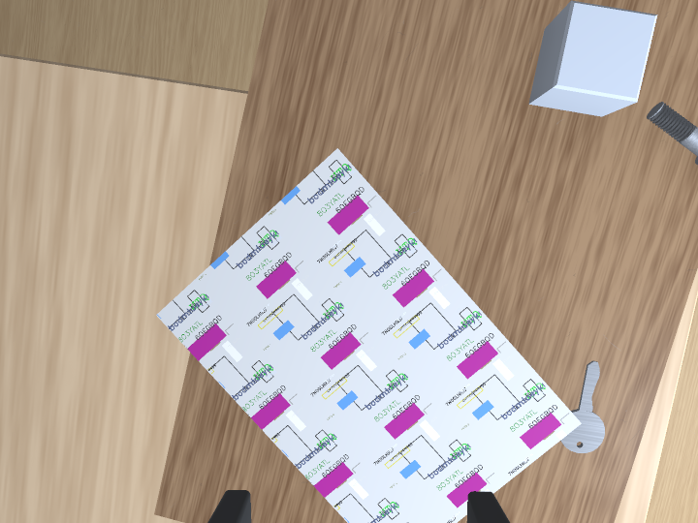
The lateral correction needed for the bolt at 675,126 is to the right.
The along-axis distance from the fingertips to the cube at 592,59 works out to 14.3 cm.
Relative to the end effector, the key at 588,418 falls on the right.
Relative to the jaws, the side-to-side position of the cube at 592,59 is 11.9 cm right.
